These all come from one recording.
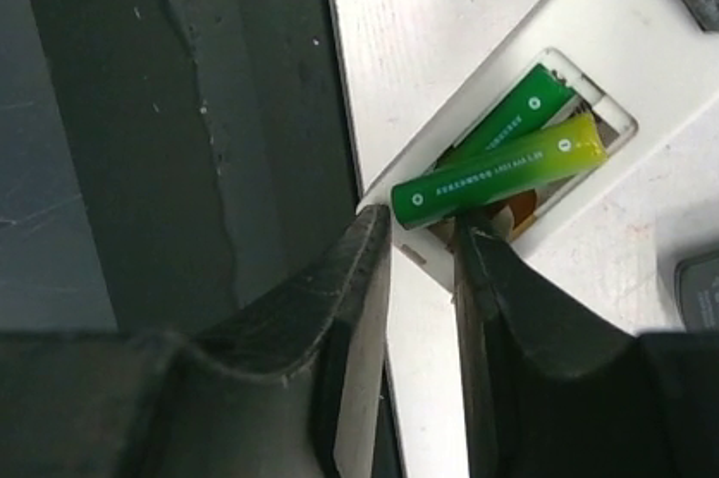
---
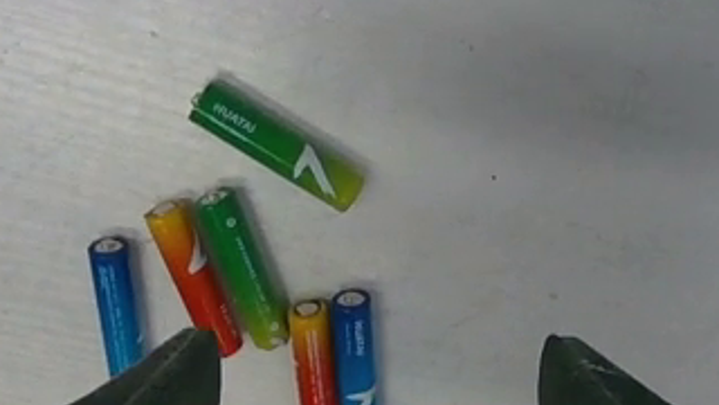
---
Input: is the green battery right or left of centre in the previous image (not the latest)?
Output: Right
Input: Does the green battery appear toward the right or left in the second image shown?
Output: Left
